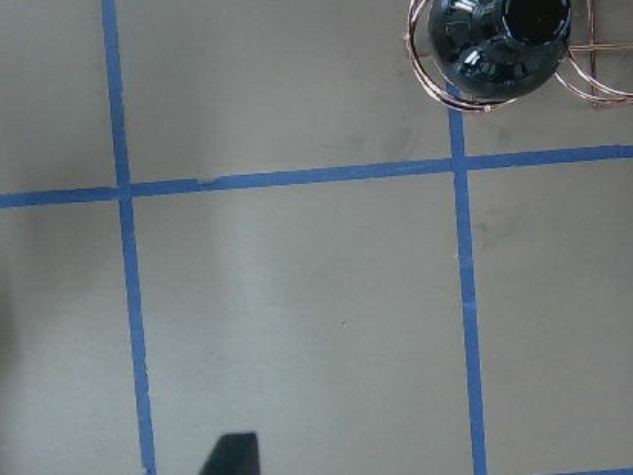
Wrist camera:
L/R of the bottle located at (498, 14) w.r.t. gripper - Right
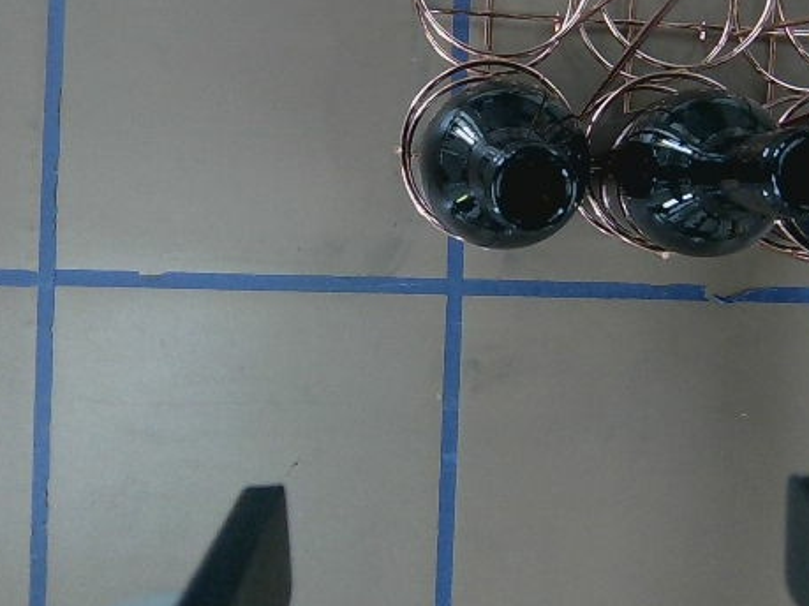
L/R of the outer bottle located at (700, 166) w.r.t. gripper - Right
